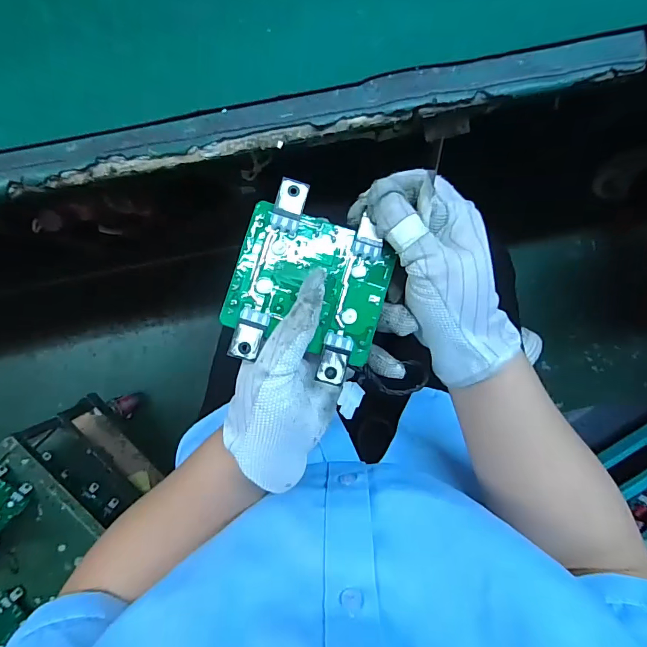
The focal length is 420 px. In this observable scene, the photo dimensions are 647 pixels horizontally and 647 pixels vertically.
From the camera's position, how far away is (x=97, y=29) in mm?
319

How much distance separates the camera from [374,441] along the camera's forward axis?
1.251ft

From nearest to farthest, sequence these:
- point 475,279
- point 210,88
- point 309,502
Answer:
point 475,279
point 309,502
point 210,88

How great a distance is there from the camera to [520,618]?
0.201 metres

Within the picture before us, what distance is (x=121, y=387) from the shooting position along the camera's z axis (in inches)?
41.71

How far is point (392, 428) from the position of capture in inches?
15.53

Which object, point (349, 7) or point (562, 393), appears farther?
point (562, 393)

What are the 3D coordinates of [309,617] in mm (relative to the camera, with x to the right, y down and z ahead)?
(-7, 149, 214)

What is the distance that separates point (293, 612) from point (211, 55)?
1.220ft

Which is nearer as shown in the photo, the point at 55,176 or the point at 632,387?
the point at 55,176

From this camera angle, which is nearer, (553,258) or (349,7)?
(349,7)

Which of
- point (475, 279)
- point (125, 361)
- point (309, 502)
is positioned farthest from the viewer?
point (125, 361)

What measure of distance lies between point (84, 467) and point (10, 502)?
0.499 feet

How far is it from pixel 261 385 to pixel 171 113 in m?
0.232

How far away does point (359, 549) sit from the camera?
24.6 centimetres

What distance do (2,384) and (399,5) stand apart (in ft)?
3.999

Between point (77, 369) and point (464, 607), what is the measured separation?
1.093 metres

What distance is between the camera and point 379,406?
41.7cm

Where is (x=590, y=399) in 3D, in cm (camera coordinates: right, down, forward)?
(70.4, 20.1, 111.4)

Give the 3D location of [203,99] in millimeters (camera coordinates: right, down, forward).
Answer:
(-90, -170, 319)

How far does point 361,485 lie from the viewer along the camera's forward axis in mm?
285

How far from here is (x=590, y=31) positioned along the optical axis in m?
0.330
